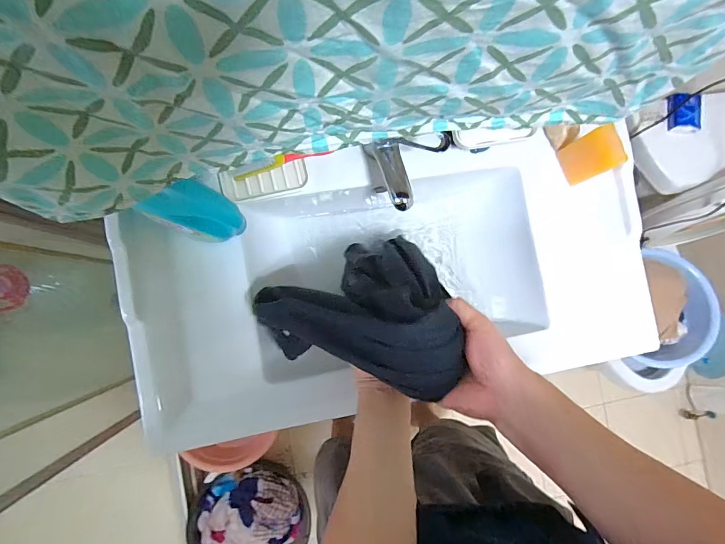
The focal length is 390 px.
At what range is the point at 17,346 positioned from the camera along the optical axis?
37.55 inches

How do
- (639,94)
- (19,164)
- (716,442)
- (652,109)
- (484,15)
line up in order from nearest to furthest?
(484,15) → (19,164) → (639,94) → (652,109) → (716,442)

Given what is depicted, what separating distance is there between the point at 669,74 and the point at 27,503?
182.7cm

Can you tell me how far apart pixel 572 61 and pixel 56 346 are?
4.105ft

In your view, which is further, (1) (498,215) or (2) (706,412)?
(2) (706,412)

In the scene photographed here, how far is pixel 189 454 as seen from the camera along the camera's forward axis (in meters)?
1.21

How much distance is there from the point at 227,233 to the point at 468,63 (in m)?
0.39

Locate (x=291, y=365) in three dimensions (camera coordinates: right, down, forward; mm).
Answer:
(-111, 146, 606)

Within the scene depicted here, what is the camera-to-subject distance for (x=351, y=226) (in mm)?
746

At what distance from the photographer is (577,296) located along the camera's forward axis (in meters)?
0.71

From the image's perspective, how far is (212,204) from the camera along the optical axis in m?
0.48

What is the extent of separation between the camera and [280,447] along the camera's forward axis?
135.5cm

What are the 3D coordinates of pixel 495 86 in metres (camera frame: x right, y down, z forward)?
(0.090, -0.126, 0.265)

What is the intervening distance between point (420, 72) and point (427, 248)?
0.53 meters

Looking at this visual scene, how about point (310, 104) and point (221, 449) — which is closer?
point (310, 104)

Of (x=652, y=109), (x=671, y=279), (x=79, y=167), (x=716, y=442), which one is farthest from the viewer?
(x=716, y=442)

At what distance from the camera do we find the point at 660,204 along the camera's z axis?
2.882 feet

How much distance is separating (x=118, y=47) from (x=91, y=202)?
161mm

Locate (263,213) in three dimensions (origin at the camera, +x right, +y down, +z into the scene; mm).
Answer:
(-172, -101, 675)

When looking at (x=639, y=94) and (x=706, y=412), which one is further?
(x=706, y=412)

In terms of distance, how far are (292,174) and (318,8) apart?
430mm

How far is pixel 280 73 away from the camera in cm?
22.7

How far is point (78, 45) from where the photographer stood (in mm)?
168
